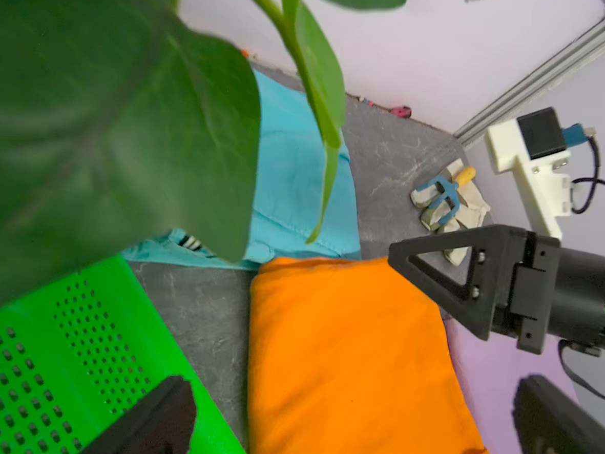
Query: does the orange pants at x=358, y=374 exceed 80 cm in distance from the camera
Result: No
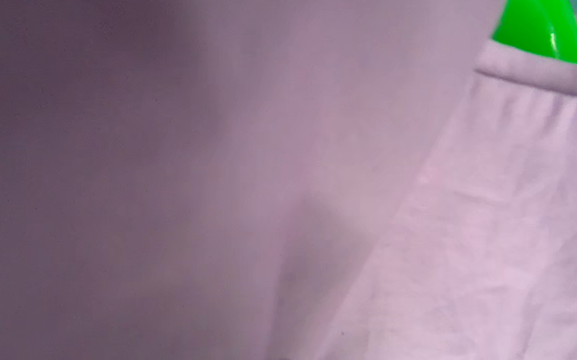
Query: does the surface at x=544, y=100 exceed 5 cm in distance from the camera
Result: Yes
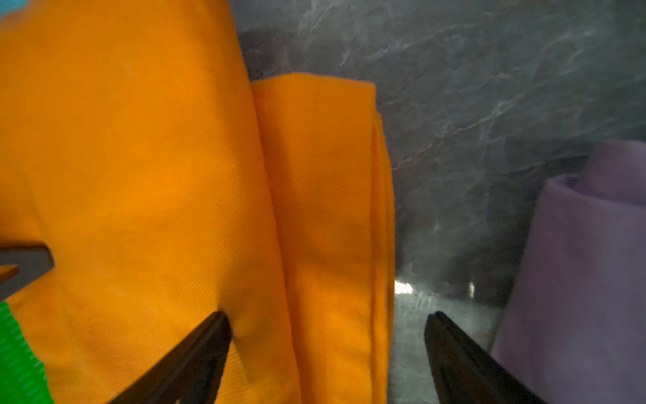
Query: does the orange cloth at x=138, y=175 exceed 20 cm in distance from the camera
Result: No
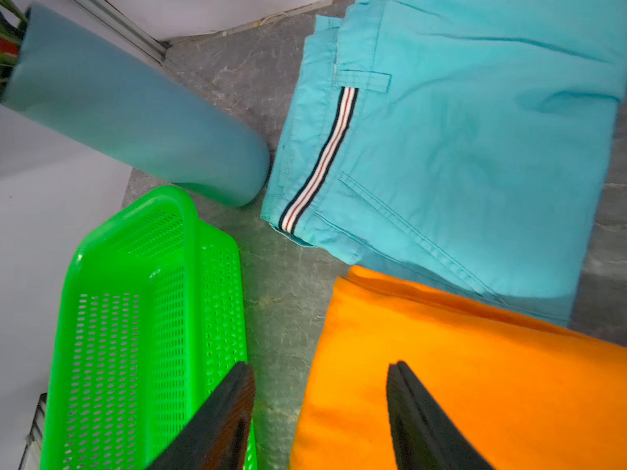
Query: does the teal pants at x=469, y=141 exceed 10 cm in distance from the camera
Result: Yes
